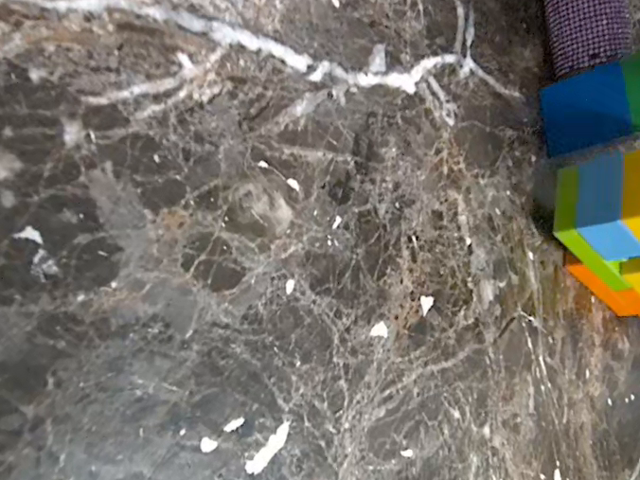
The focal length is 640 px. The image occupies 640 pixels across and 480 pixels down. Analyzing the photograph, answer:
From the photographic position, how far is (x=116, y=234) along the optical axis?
6.02 inches

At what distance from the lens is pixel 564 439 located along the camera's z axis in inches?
11.36

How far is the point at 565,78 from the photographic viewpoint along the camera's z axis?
326 millimetres

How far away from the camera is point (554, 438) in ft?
0.92

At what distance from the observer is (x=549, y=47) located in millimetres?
339

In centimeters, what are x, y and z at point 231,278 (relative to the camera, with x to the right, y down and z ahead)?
(-2.5, 1.1, 17.4)

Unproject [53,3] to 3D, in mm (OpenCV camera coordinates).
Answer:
(-62, -51, 153)

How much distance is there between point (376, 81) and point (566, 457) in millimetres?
182

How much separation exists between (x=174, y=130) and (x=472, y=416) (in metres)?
0.15

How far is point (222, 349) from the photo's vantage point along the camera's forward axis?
168 millimetres

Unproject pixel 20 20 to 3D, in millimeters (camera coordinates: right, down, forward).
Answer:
(-67, -46, 146)

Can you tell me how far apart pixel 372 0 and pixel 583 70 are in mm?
135

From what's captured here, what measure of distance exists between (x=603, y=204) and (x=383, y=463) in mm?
147

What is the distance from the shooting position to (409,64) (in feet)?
0.82

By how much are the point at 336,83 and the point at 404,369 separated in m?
0.09

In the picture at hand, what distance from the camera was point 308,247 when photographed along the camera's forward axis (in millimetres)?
196

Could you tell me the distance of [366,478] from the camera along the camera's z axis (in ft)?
0.65
